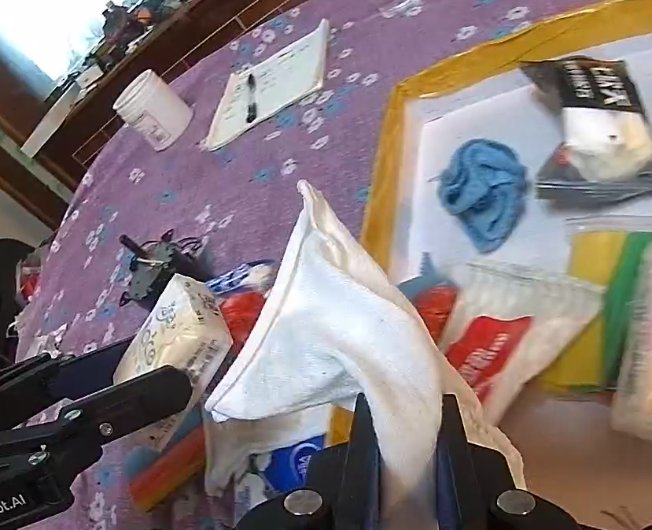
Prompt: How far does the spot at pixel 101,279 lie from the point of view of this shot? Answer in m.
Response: 0.591 meters

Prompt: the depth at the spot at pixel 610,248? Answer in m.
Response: 0.193 meters

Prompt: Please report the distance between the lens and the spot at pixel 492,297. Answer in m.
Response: 0.208 meters

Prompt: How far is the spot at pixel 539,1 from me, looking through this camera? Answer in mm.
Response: 373 millimeters

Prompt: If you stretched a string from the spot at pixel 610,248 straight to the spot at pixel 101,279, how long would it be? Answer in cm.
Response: 58.5 centimeters

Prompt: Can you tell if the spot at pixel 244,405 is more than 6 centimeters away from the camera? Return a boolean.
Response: true

